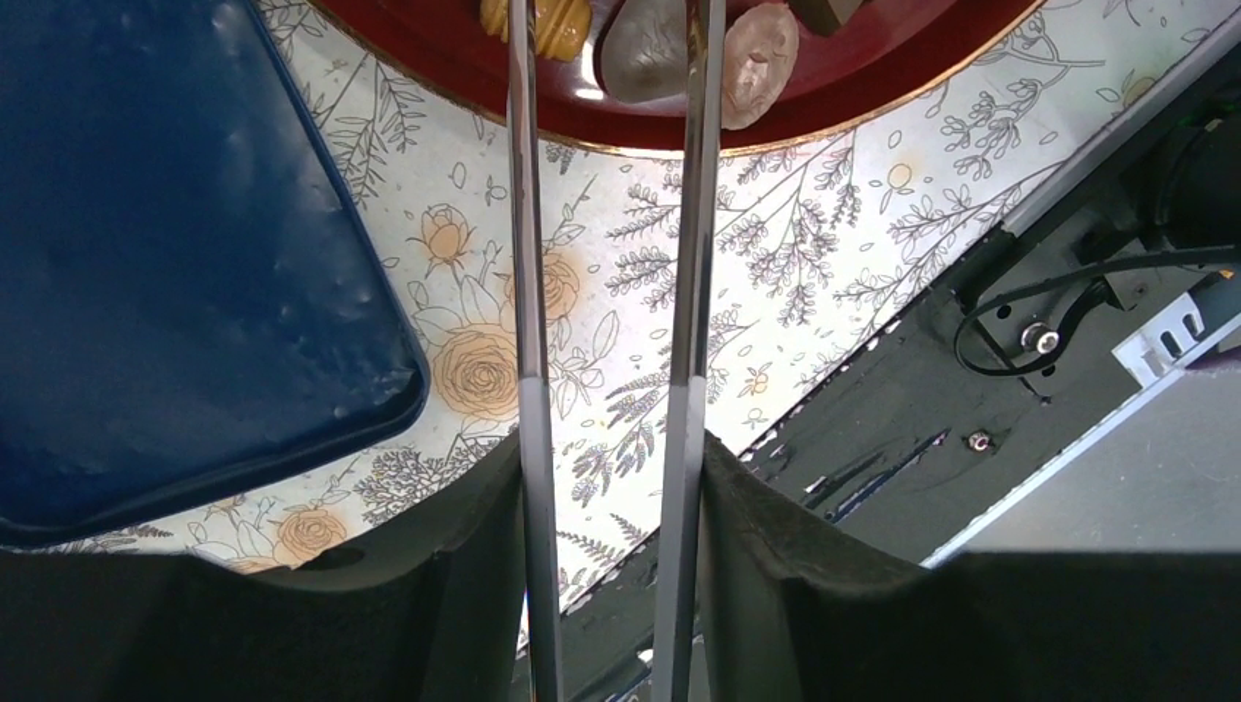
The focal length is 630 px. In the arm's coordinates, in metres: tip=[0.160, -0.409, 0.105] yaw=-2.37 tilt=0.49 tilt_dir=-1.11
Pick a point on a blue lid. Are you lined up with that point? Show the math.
Blue lid: at (212, 361)
Going straight down, the gripper lands at: (577, 306)
Error right in the picture ~ -0.131 m
Error up in the picture ~ -0.015 m
Picture right, in the arm's axes = (cos(yaw), sin(yaw)) = (cos(-2.37), sin(-2.37)) = (-0.717, -0.697)
Picture up, in the arm's axes = (-sin(yaw), cos(yaw)) = (0.697, -0.717)
Move = error right * picture right + error up * picture up = -0.131 * (-0.717, -0.697) + (-0.015) * (0.697, -0.717) = (0.083, 0.102) m
Goal = tip + move = (0.160, -0.409) + (0.083, 0.102) = (0.243, -0.307) m
Distance to move = sqrt(0.083**2 + 0.102**2) = 0.132 m
Lined up (within 0.02 m)? 0.132 >= 0.02, so no
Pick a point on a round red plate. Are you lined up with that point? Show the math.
Round red plate: at (906, 40)
Going straight down, the gripper lands at: (577, 306)
Error right in the picture ~ 0.110 m
Error up in the picture ~ 0.091 m
Picture right, in the arm's axes = (cos(yaw), sin(yaw)) = (cos(-2.37), sin(-2.37)) = (-0.717, -0.697)
Picture up, in the arm's axes = (-sin(yaw), cos(yaw)) = (0.697, -0.717)
Move = error right * picture right + error up * picture up = 0.110 * (-0.717, -0.697) + 0.091 * (0.697, -0.717) = (-0.015, -0.142) m
Goal = tip + move = (0.160, -0.409) + (-0.015, -0.142) = (0.145, -0.551) m
Distance to move = sqrt((-0.015)**2 + (-0.142)**2) = 0.143 m
Lined up (within 0.02 m)? 0.143 >= 0.02, so no
